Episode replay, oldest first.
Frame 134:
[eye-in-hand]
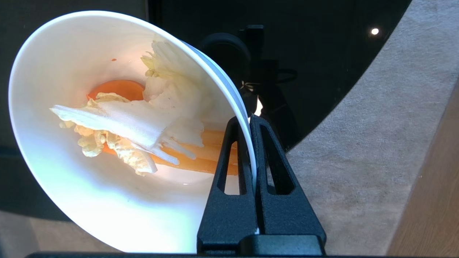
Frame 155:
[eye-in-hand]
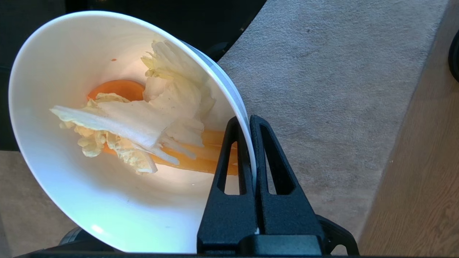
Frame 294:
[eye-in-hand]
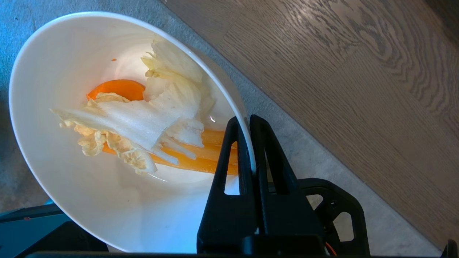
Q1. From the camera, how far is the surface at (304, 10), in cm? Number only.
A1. 62.8

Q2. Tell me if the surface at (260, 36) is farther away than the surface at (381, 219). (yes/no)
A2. no

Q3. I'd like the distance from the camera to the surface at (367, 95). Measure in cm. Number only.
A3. 67.9

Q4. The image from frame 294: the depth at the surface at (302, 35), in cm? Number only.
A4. 64.9

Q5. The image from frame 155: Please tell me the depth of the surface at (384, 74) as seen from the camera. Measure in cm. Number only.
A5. 66.4

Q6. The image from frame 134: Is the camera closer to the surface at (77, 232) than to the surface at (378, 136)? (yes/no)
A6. no

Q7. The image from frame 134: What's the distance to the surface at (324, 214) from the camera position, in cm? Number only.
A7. 86.1

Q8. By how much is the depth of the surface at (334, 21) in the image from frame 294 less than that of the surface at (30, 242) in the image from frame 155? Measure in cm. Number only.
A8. 42.7

